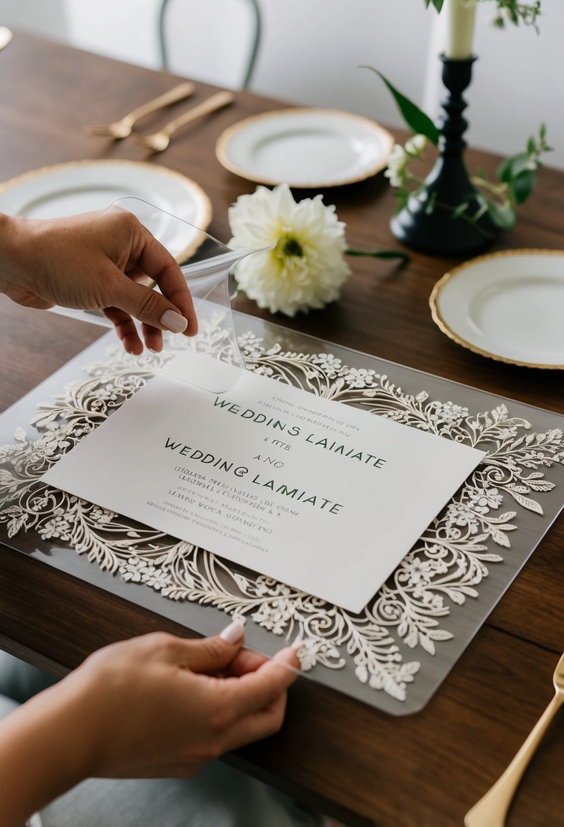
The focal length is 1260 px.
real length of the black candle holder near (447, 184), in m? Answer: Around 0.153 m
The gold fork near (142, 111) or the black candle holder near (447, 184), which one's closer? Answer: The black candle holder
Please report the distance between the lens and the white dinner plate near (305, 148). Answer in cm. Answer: Around 113.8 cm
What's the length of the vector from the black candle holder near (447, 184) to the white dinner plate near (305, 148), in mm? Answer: Around 194 mm
